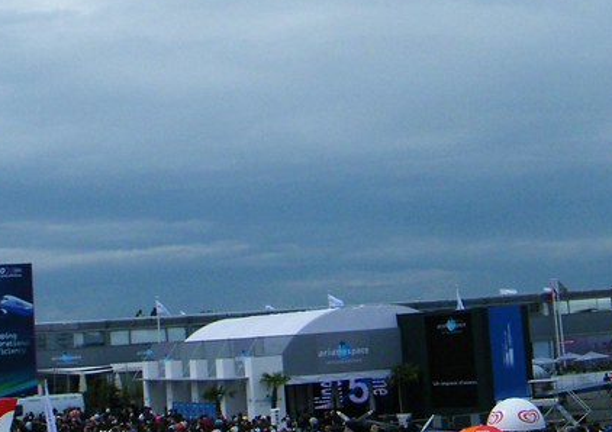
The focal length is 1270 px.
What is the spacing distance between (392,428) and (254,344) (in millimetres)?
8888

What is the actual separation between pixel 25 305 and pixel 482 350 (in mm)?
18949

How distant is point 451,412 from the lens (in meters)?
47.0

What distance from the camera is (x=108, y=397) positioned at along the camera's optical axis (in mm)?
61359

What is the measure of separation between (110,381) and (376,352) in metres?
20.8

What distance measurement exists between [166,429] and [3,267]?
1736cm

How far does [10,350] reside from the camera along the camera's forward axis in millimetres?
52007

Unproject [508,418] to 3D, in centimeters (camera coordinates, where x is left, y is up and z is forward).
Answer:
(-517, -521, 3369)

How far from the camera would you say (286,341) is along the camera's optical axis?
47625 mm

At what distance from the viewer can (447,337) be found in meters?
47.3

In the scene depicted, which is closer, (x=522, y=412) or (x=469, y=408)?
(x=522, y=412)

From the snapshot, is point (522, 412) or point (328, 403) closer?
point (522, 412)

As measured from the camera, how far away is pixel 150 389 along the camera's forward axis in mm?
57088

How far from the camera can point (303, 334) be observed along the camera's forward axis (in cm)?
4786

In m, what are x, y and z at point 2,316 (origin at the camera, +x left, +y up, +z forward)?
(12.58, -4.21, 51.97)

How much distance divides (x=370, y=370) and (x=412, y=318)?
2555 millimetres

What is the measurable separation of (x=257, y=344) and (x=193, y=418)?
3.82 m

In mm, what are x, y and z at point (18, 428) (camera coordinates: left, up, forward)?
(9133, -6758, 40001)

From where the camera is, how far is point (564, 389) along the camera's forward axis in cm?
4886

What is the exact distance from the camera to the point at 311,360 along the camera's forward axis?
157 feet
